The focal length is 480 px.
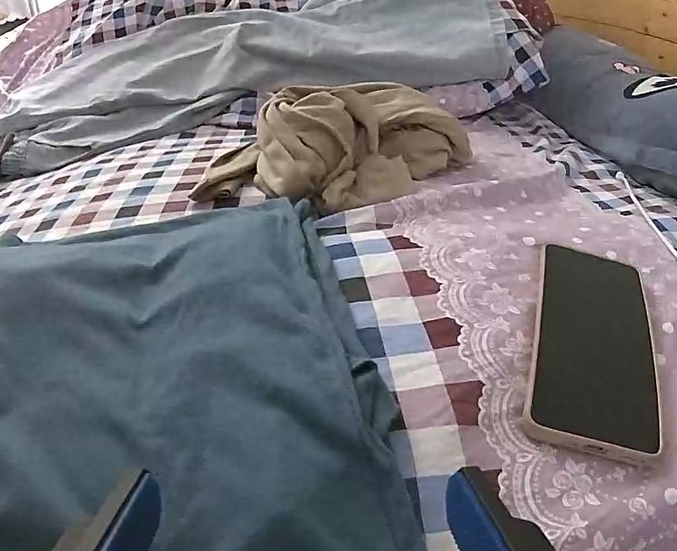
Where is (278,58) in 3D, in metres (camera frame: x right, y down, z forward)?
(-0.098, -0.383, 0.768)

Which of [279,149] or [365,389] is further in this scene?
[279,149]

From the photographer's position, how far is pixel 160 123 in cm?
70.3

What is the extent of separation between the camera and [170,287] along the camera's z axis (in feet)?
0.88

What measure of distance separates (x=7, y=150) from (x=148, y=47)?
1.104 feet

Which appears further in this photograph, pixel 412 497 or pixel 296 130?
pixel 296 130

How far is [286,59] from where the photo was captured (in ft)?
2.51

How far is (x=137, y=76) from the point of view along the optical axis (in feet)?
2.46

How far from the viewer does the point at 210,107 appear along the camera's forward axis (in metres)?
0.73

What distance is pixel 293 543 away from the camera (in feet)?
0.48

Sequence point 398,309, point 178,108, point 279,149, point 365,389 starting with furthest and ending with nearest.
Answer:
point 178,108 > point 279,149 > point 398,309 > point 365,389

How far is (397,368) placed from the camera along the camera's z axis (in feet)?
0.78

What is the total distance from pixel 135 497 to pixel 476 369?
0.18m

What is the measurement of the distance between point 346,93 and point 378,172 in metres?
0.10

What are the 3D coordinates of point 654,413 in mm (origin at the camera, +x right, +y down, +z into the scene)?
(169, 64, 203)

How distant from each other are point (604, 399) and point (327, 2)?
89.6 centimetres

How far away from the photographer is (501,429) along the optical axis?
0.21m

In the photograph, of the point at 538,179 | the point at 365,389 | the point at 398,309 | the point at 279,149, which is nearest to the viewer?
the point at 365,389

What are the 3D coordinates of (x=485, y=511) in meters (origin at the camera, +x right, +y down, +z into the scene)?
(0.032, 0.048, 0.088)

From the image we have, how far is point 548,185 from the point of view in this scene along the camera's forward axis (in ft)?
1.62

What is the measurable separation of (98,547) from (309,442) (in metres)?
0.11

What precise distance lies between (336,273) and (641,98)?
1.880ft
